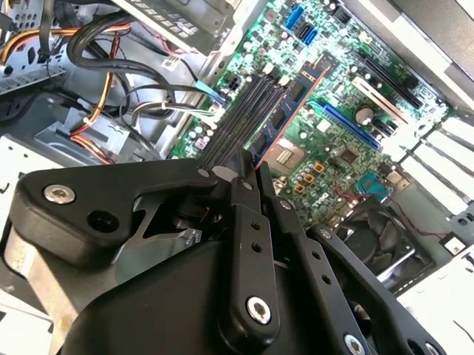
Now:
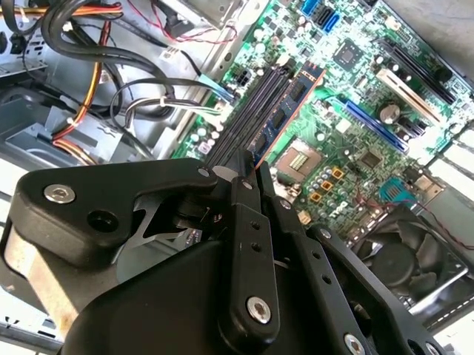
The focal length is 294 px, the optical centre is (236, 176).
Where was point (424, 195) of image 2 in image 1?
[395, 188]
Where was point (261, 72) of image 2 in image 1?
[249, 79]
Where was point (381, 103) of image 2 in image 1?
[356, 107]
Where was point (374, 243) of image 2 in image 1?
[349, 230]
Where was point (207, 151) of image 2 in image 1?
[202, 146]
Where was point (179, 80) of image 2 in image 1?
[178, 86]
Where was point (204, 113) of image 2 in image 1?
[199, 115]
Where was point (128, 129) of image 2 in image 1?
[134, 127]
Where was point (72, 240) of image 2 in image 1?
on the gripper
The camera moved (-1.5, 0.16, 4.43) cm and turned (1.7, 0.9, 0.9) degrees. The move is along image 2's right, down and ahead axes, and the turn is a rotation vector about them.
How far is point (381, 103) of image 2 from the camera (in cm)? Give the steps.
Match in image 1: (356, 107)
Lens distortion: small
Corrected for the turn = (356, 107) rotated by (-1.7, -0.9, -0.9) degrees = (349, 115)
Disparity in x = 349 − 381 = -32 px
Pixels from centre = 349 − 236 = 113 px
Depth = (focal length × move right − pixels from centre × move ahead) ÷ disparity = (294 × (-1.5) − 113 × 4.43) ÷ (-32) = (-441 − 500.59) ÷ (-32) = -941.59 ÷ (-32) = 29.4 cm
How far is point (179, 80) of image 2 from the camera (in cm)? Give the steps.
Match in image 1: (178, 86)
Lens distortion: small
Corrected for the turn = (178, 86) rotated by (-1.7, -0.9, -0.9) degrees = (172, 96)
Disparity in y = 96 − 80 = 16 px
Pixels from centre = 96 − 176 = -80 px
Depth = (focal length × move down − pixels from centre × move ahead) ÷ disparity = (294 × 0.16 − (-80) × 4.43) ÷ 16 = (47.04 − (-354.4)) ÷ 16 = 401.44 ÷ 16 = 25.1 cm
